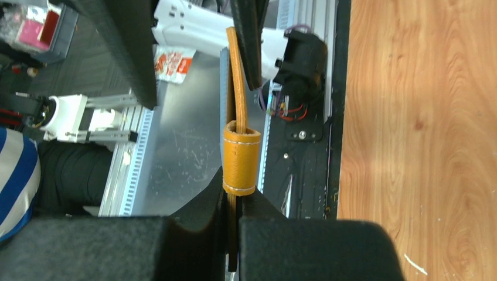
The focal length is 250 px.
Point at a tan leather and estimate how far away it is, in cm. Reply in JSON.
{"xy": [242, 143], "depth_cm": 8.7}
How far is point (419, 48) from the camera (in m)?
0.430
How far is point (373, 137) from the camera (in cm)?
42.6
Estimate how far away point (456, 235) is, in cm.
34.4
